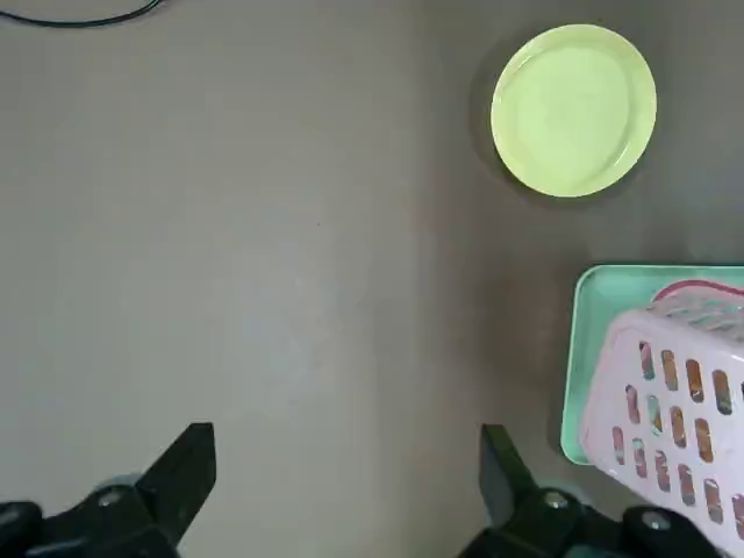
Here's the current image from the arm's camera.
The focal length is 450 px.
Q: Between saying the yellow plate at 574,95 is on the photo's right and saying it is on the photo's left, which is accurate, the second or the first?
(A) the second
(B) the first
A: B
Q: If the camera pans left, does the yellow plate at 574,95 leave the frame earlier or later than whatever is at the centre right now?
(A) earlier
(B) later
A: A
